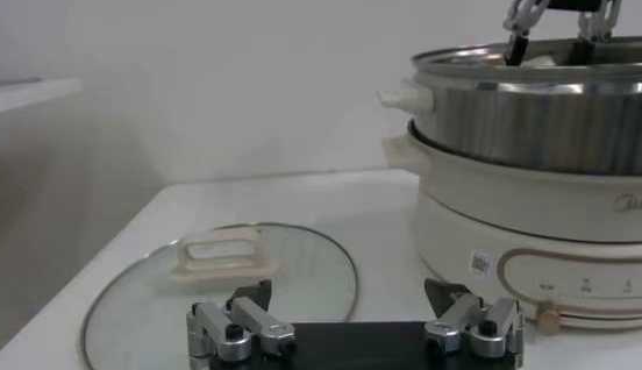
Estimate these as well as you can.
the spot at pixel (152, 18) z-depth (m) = 0.623
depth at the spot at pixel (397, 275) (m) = 0.419
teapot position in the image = Teapot not found
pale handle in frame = Yes
